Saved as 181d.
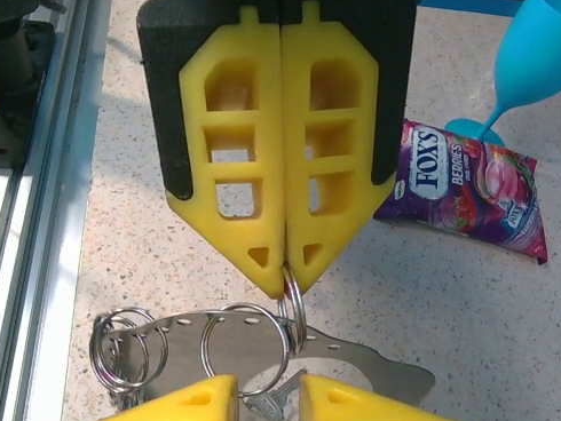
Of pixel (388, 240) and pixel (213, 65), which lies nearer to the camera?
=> pixel (213, 65)
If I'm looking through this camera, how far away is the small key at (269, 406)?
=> 29.6cm
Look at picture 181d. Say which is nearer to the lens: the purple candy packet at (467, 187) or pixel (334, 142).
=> pixel (334, 142)
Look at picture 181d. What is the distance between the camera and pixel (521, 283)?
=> 41.2cm
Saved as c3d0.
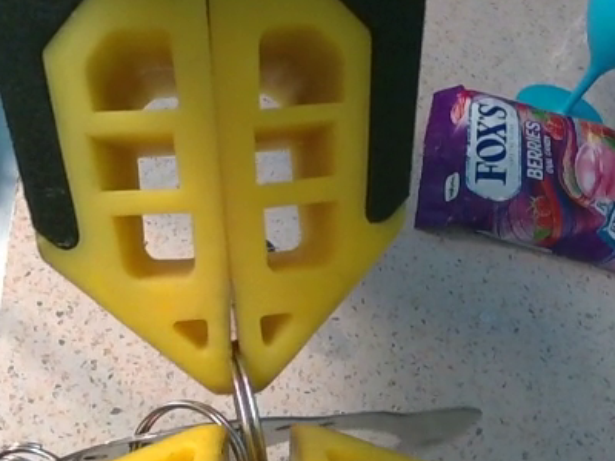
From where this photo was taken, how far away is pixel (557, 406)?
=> 35.3cm
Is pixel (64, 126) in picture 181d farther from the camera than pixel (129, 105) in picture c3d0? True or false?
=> true
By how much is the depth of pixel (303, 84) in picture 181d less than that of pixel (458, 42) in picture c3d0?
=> 44.4cm
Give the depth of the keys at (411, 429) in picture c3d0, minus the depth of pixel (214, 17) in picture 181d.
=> 23.7cm
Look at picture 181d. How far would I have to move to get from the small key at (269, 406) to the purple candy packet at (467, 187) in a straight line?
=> 27.2cm
